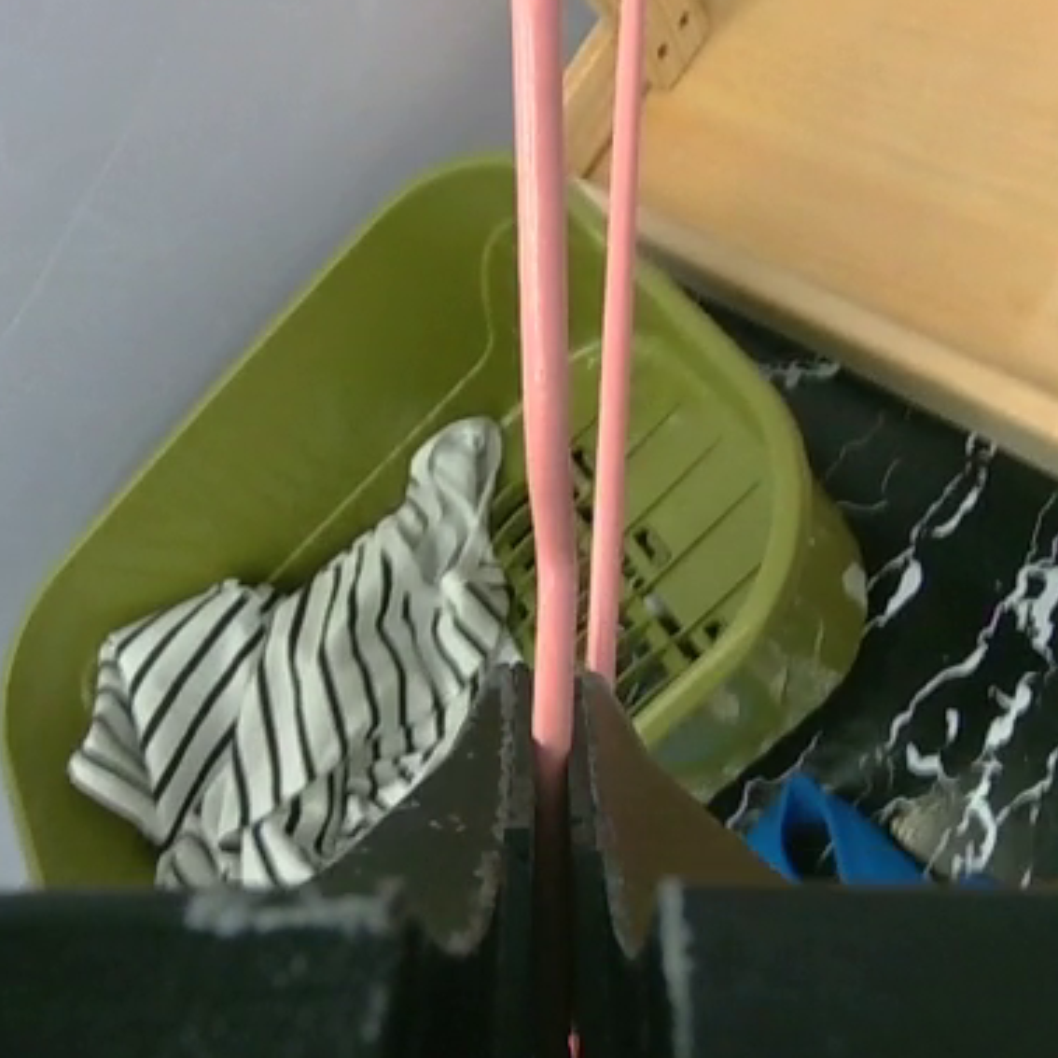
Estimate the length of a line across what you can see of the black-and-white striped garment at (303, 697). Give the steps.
True size ≈ 21.9 cm
Opposite edges: (119, 812), (502, 575)
Apparent size = √((502 − 119)² + (812 − 575)²) = 450 px
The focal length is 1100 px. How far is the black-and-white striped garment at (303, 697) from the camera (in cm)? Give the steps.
Distance = focal length × true size / apparent size = 1100 × 21.9 / 450 = 53.5 cm
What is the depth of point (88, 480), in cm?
62.0
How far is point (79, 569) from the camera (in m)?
0.547
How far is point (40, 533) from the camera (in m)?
0.620
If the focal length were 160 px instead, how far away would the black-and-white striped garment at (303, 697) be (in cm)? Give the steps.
Distance = focal length × true size / apparent size = 160 × 21.9 / 450 = 7.8 cm
